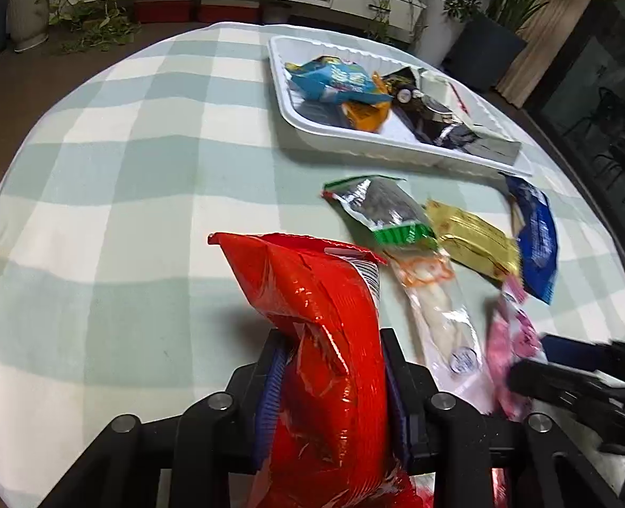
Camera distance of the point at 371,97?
244 millimeters

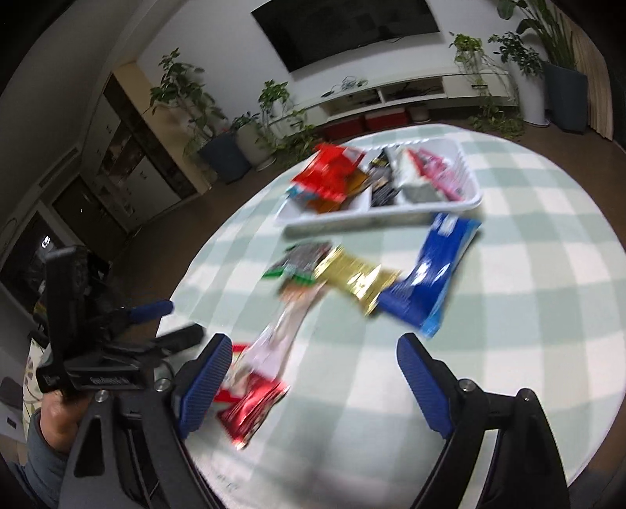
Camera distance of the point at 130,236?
3451 millimeters

